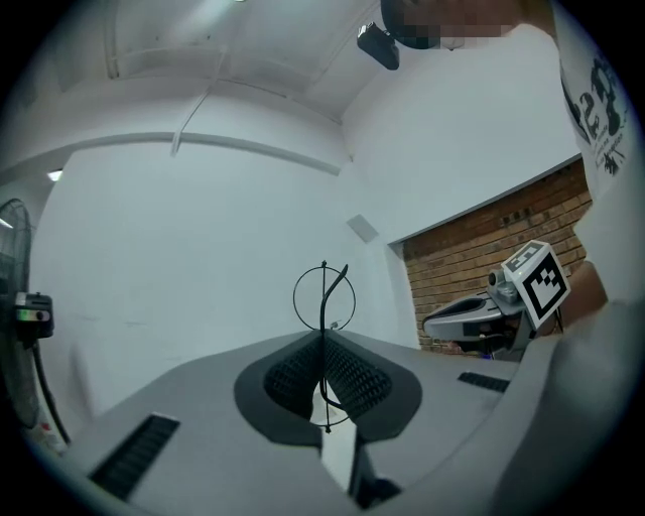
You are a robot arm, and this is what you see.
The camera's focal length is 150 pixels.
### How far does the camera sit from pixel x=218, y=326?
0.58 m

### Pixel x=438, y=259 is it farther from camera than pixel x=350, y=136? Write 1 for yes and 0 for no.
0

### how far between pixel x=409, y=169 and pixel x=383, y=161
0.26 m

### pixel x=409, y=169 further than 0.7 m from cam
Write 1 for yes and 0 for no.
1

